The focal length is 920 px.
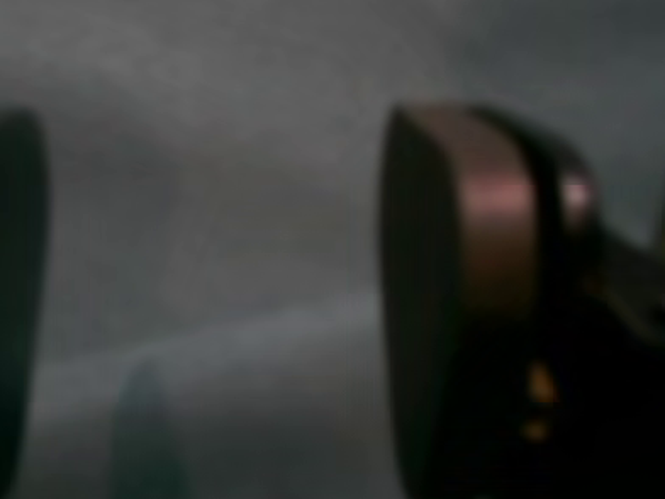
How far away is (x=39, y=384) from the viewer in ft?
0.483

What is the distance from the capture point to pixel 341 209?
0.158 metres

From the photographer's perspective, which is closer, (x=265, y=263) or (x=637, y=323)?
(x=637, y=323)

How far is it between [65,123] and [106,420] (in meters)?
0.050

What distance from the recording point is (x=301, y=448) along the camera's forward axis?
0.153m

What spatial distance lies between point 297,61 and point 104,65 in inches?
1.30

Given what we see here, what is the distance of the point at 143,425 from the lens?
0.489 feet

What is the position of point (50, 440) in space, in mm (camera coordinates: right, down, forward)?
(-46, 31, 146)

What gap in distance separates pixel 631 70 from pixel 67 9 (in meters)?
0.099

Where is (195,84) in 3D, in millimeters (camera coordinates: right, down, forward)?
(-24, -28, 157)

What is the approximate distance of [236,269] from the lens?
6.07 inches

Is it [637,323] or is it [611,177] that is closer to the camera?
[637,323]

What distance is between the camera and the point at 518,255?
84mm

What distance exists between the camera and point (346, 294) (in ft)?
0.514

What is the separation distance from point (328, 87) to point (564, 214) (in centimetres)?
8.3

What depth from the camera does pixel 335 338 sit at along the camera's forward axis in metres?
0.156

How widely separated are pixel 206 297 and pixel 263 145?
2.8 cm

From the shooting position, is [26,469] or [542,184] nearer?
[542,184]

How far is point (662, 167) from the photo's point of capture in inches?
6.61

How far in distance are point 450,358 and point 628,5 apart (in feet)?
0.355

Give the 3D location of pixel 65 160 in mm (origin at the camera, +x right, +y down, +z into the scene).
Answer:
(-45, -15, 152)
